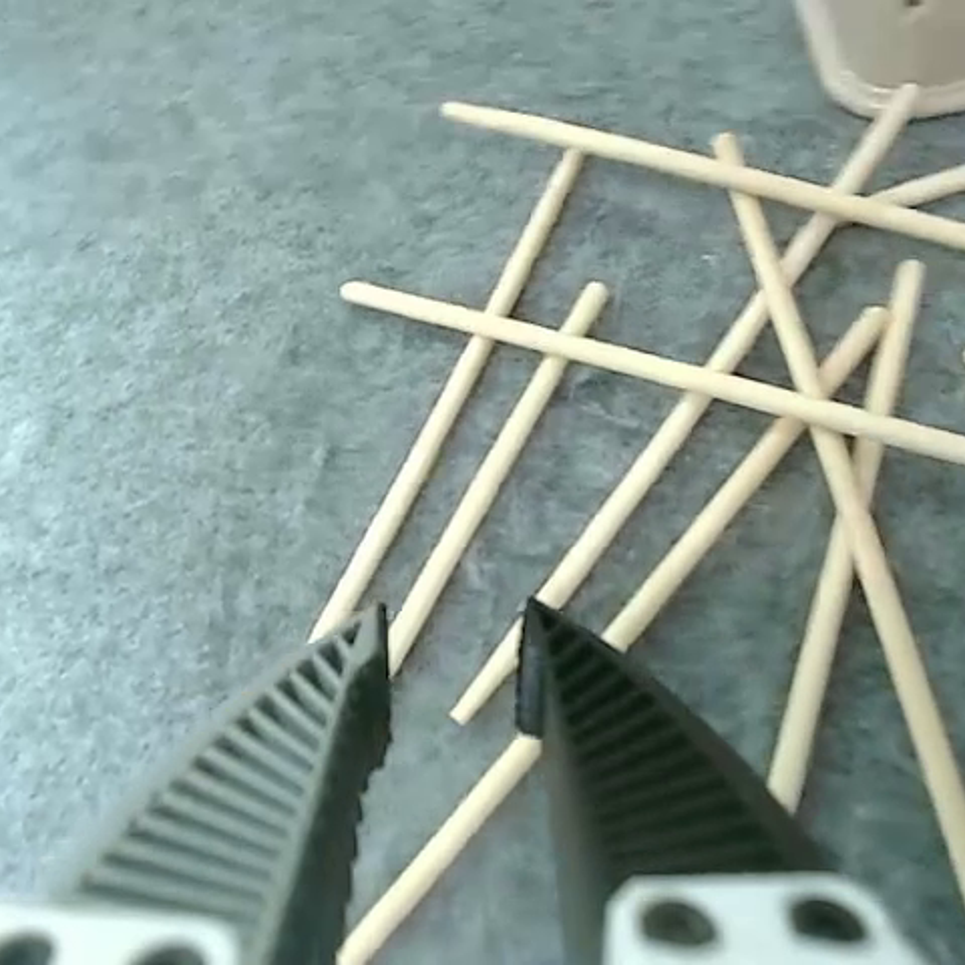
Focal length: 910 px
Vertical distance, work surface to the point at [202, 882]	108 millimeters
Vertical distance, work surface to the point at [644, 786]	90 millimeters
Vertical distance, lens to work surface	191 millimeters
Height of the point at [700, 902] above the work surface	106 millimeters
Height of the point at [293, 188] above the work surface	0 millimeters
